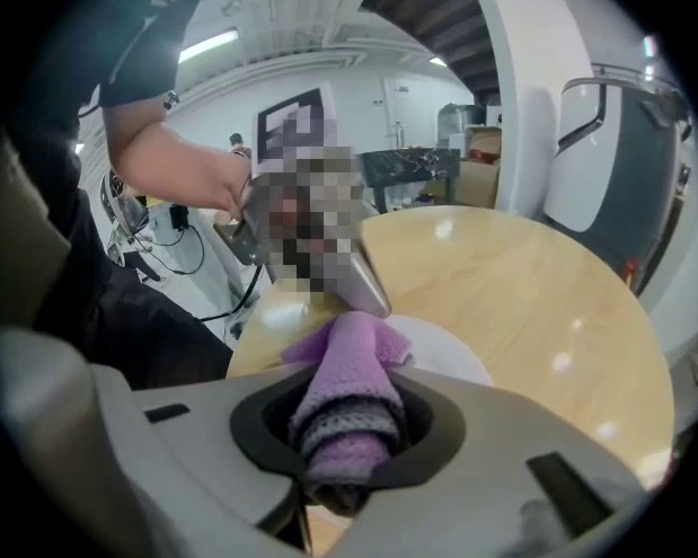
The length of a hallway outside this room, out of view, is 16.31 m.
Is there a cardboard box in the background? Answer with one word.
Yes

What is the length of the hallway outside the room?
16.31 m

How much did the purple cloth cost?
The photo can't show what the purple cloth cost.

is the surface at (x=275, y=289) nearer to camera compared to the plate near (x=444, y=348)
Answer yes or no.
no

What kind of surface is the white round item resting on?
A light wooden tabletop

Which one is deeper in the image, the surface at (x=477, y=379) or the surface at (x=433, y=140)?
I'd go with the surface at (x=433, y=140).

